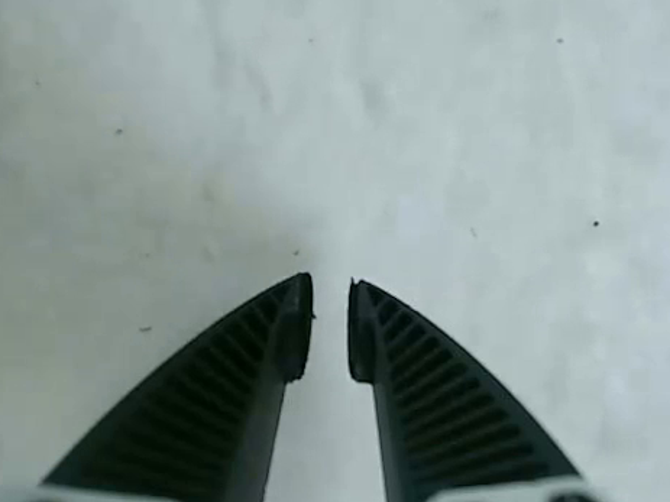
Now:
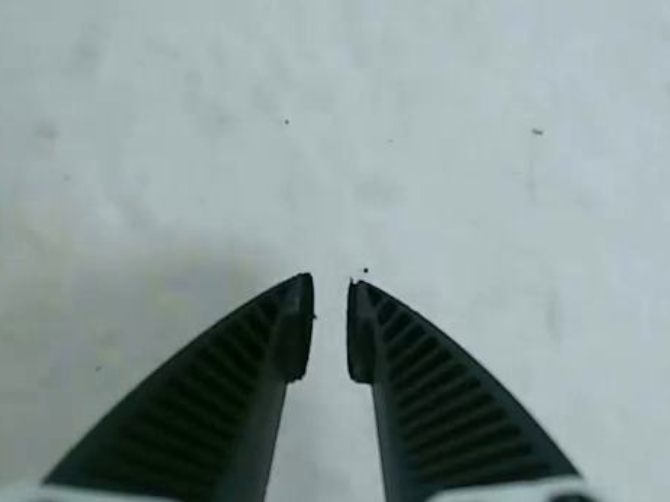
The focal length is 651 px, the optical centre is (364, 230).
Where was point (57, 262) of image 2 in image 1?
[281, 130]
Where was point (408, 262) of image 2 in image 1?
[642, 225]
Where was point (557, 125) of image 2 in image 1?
out of view
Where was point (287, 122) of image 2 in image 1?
[558, 39]
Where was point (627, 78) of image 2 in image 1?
out of view
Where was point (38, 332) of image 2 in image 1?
[247, 197]
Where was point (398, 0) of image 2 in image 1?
out of view
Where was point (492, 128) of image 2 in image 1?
out of view
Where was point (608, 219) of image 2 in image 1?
out of view
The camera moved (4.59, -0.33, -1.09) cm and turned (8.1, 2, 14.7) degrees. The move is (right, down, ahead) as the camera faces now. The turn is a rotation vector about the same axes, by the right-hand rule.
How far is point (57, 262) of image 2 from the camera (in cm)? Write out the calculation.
Match in image 1: (281, 130)
Lens distortion: small
With the camera's turn undone = (281, 130) rotated by (-8.1, -2, -14.7) degrees = (248, 249)
Parallax in x = 248 - 57 = 191 px
Pixels from centre = 248 - 364 = -116 px
Depth = (focal length · move right - pixels from centre · move ahead) / parallax = (651 · 4.59 - (-116) · (-1.09)) / 191 = (2988.09 - 126.44) / 191 = 2861.65 / 191 = 15.0 cm
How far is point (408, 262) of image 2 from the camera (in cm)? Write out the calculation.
Match in image 1: (642, 225)
Lens distortion: small
With the camera's turn undone = (642, 225) rotated by (-8.1, -2, -14.7) degrees = (618, 249)
Parallax in x = 618 - 408 = 210 px
Pixels from centre = 618 - 364 = 254 px
Depth = (focal length · move right - pixels from centre · move ahead) / parallax = (651 · 4.59 - 254 · (-1.09)) / 210 = (2988.09 - (-276.86)) / 210 = 3264.95 / 210 = 15.5 cm
